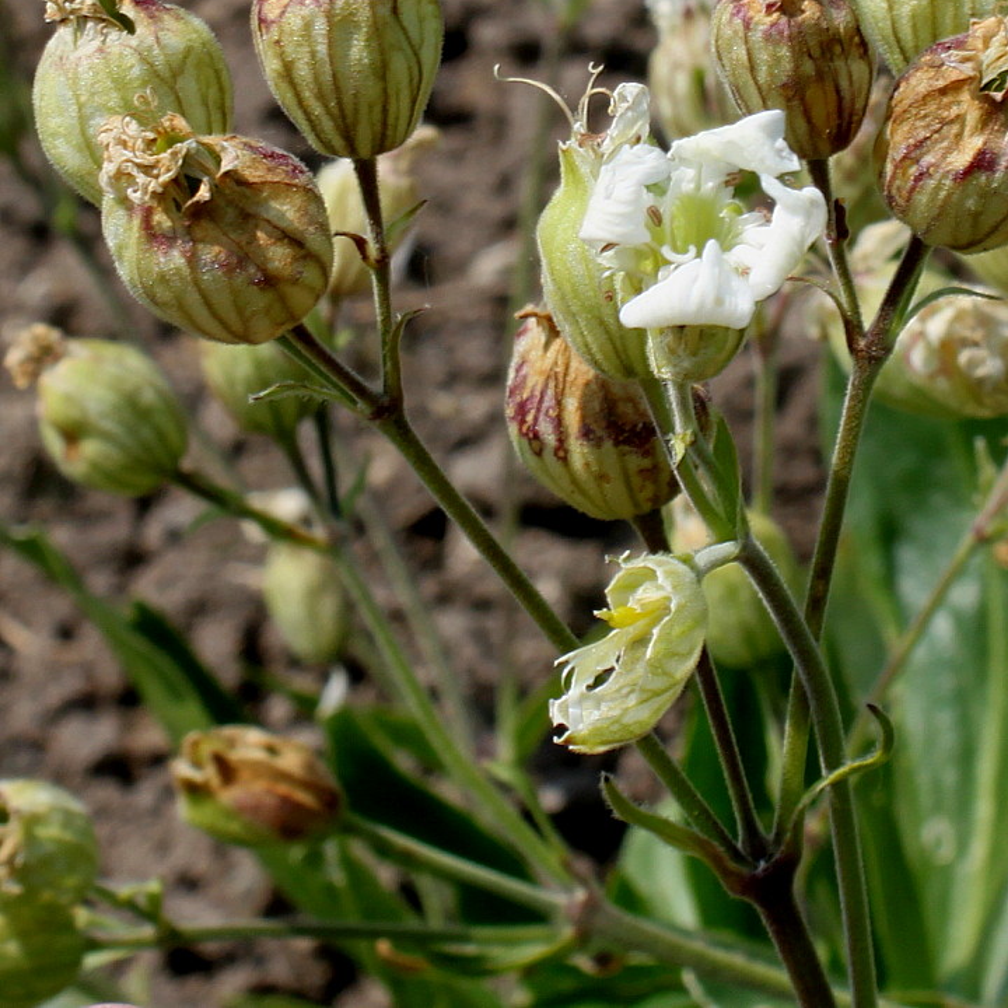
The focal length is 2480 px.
I want to know how far the white petal @ (695, 296) is from point (269, 822). Tell me briefly. Answer: 9.3 centimeters
I want to know how far the drooping flower @ (633, 655) is from the seed capsule @ (345, 14). Tell me briefly. Answer: 5.1 centimeters
I want to know how far the white flower @ (699, 224) is from point (76, 420). Tell me briefly. Answer: 9.7 centimeters
